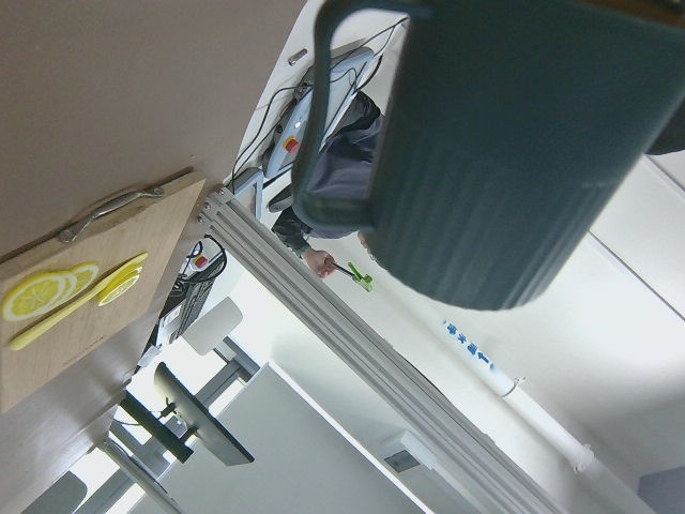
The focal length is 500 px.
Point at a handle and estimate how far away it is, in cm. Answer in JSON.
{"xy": [67, 236], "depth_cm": 44.4}
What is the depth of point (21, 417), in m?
0.748
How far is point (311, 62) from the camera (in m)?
0.897
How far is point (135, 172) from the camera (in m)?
0.474
